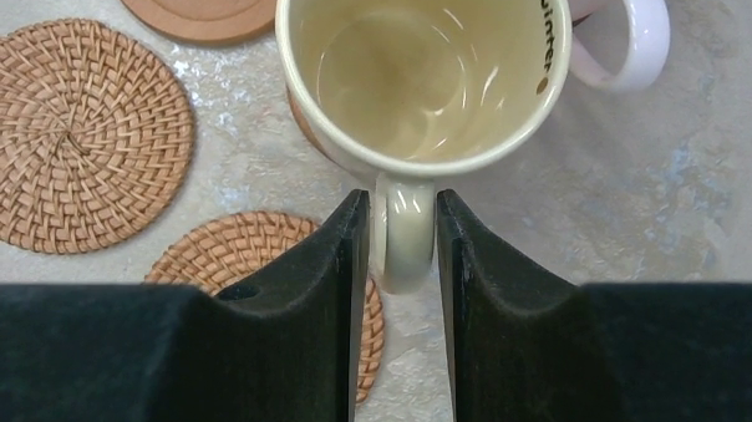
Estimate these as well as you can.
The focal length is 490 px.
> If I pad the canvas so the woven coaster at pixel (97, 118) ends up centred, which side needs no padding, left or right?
Right
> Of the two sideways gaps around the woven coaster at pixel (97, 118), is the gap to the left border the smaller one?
Yes
